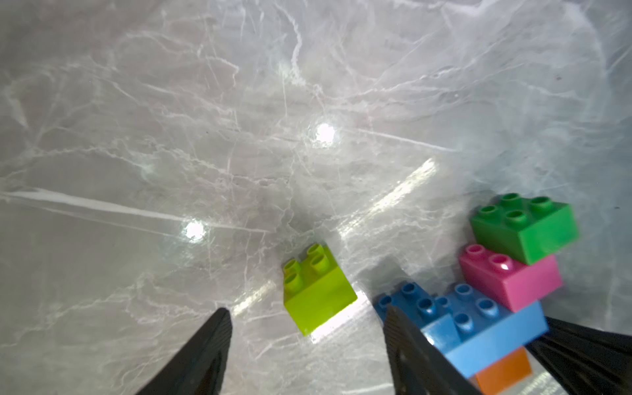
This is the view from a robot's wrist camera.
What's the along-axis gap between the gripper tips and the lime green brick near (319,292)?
0.6 inches.
